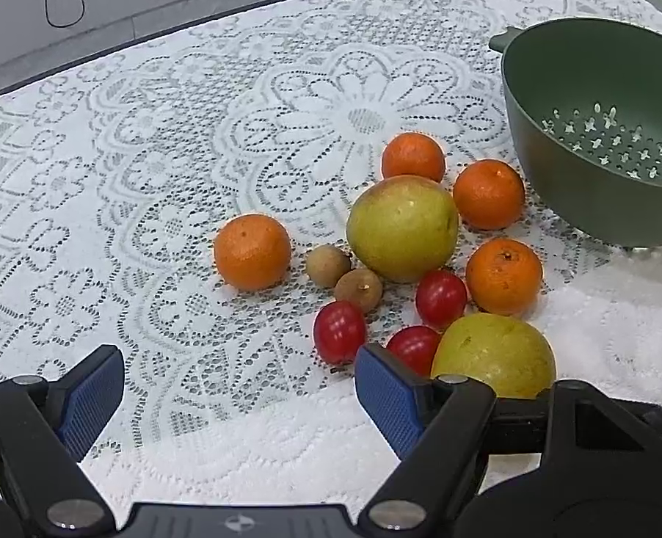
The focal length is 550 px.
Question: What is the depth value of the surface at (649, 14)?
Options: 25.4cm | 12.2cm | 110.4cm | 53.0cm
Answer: 53.0cm

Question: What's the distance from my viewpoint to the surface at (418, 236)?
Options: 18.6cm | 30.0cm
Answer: 30.0cm

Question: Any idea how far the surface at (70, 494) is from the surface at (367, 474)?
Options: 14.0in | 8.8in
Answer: 8.8in

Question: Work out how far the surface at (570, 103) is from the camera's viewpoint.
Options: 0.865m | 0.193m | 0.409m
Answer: 0.409m

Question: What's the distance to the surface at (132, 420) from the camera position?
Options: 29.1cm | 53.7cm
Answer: 29.1cm

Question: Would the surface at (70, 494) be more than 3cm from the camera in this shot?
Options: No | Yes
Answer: Yes

